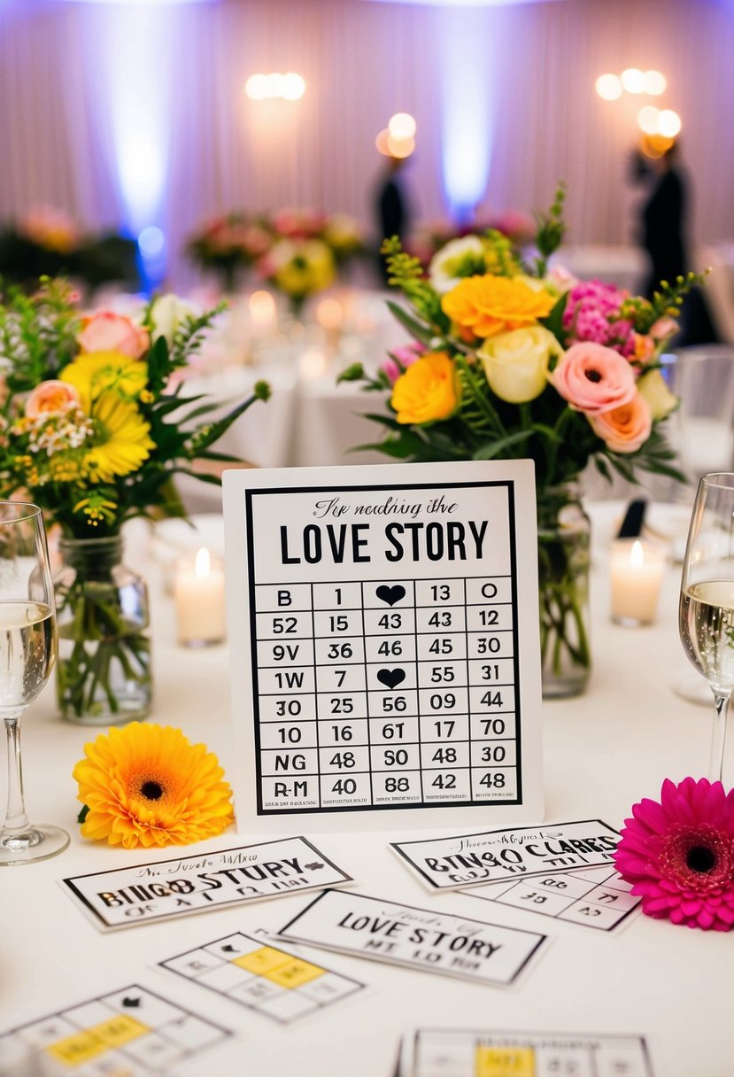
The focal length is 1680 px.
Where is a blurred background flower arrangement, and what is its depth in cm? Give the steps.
Position in the image: (529, 393)
Endpoints: (482, 234), (585, 682)
Size in the image = √((585 − 482)² + (682 − 234)²) = 460 px
True size ≈ 30.3 cm
Depth = focal length × true size / size in the image = 1680 × 30.3 / 460 = 110.7 cm
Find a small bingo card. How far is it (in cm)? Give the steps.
Position in the image: (385, 642)
Endpoints: (382, 468), (385, 823)
Size in the image = √((385 − 382)² + (823 − 468)²) = 355 px
True size ≈ 20.4 cm
Depth = focal length × true size / size in the image = 1680 × 20.4 / 355 = 96.5 cm
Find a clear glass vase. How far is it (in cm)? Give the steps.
Position in the image: (563, 590)
Endpoints: (563, 484), (565, 696)
Size in the image = √((565 − 563)² + (696 − 484)²) = 212 px
True size ≈ 14.2 cm
Depth = focal length × true size / size in the image = 1680 × 14.2 / 212 = 112.5 cm
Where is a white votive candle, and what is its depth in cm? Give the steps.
Position in the image: (199, 600)
Endpoints: (200, 645), (201, 547)
Size in the image = √((201 − 200)² + (645 − 547)²) = 98 px
True size ≈ 7.4 cm
Depth = focal length × true size / size in the image = 1680 × 7.4 / 98 = 126.9 cm
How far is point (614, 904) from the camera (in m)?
0.881
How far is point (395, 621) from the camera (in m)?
0.965
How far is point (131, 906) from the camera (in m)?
0.880
